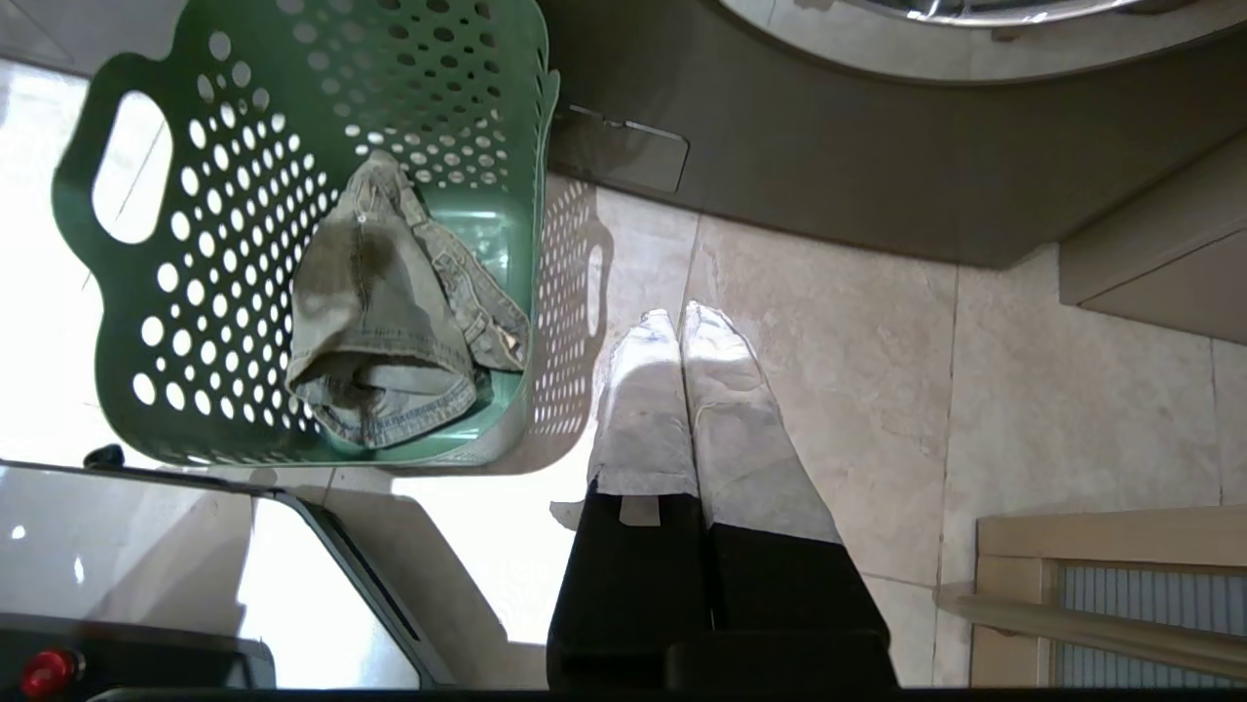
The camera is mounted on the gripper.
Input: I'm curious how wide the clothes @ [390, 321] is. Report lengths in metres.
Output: 0.210
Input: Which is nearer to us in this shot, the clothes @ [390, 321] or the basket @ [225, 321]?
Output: basket
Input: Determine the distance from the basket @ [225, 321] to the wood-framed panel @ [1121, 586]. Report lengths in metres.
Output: 0.747
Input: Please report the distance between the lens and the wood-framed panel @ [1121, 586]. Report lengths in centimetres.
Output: 49.7
